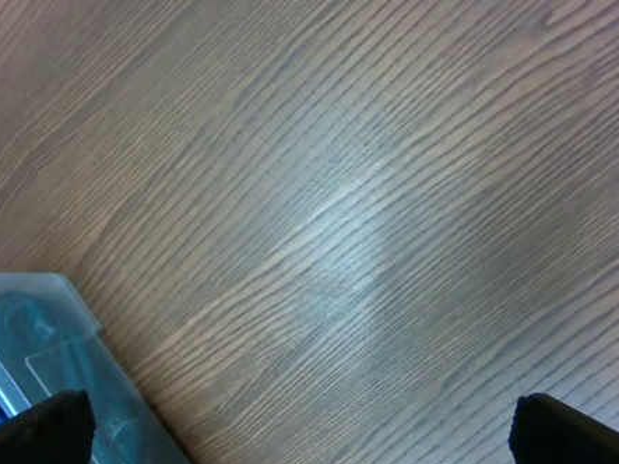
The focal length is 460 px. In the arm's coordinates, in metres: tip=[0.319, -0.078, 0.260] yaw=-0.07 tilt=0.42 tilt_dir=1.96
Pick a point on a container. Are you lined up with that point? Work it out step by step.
Container: at (21, 323)
Going straight down, the gripper lands at: (370, 276)
Error right in the image ≈ -0.261 m
Error up in the image ≈ -0.037 m
Image right, in the arm's axes = (cos(yaw), sin(yaw)) = (cos(-0.07), sin(-0.07)) = (0.998, -0.070)
Image up, in the arm's axes = (-sin(yaw), cos(yaw)) = (0.070, 0.998)
Move = error right × image right + error up × image up = -0.261 × (0.998, -0.070) + (-0.037) × (0.070, 0.998) = (-0.263, -0.019) m
New position = tip + move = (0.319, -0.078) + (-0.263, -0.019) = (0.056, -0.097) m
Length of the move = √((-0.263)² + (-0.019)²) = 0.264 m
Lined up (within 0.02 m)? 0.264 ≥ 0.02, so no
